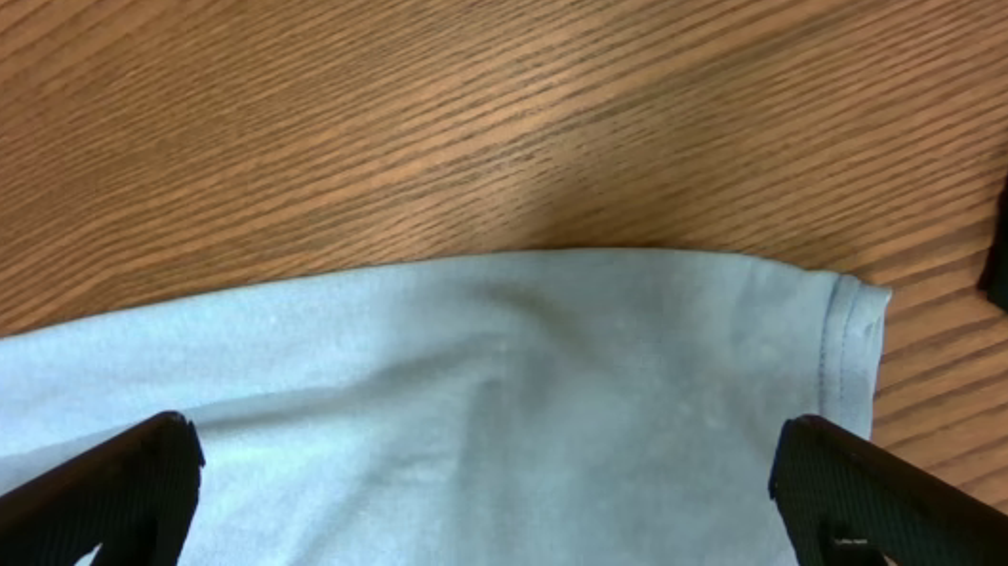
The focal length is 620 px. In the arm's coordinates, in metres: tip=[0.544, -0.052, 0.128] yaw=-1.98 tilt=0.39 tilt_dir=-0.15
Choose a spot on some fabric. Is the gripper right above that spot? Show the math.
Fabric: at (502, 406)
Going straight down, the gripper lands at: (524, 298)
Gap right in the image ≈ -0.008 m
Gap up in the image ≈ -0.040 m
Image right, in the arm's axes = (cos(yaw), sin(yaw)) = (cos(-1.98), sin(-1.98)) = (-0.398, -0.917)
Image up, in the arm's axes = (-sin(yaw), cos(yaw)) = (0.917, -0.398)
Move = gap right * image right + gap up * image up = -0.008 * (-0.398, -0.917) + (-0.040) * (0.917, -0.398) = (-0.033, 0.023) m
Goal = tip + move = (0.544, -0.052) + (-0.033, 0.023) = (0.511, -0.029) m
Length of the move = sqrt((-0.033)^2 + 0.023^2) = 0.040 m
Lined up (within 0.02 m)? 0.040 >= 0.02, so no
